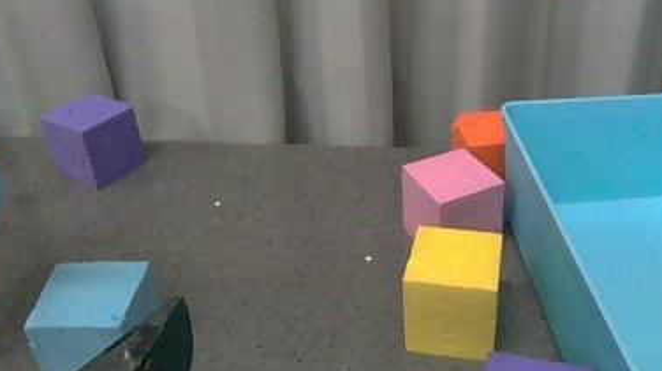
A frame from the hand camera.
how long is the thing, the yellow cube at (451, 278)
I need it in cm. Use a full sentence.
The length of the yellow cube at (451, 278) is about 8.3cm.
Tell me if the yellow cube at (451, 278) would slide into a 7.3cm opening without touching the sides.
Yep
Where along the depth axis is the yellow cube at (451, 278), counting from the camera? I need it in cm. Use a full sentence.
The z-distance from the camera to the yellow cube at (451, 278) is 43.7cm.
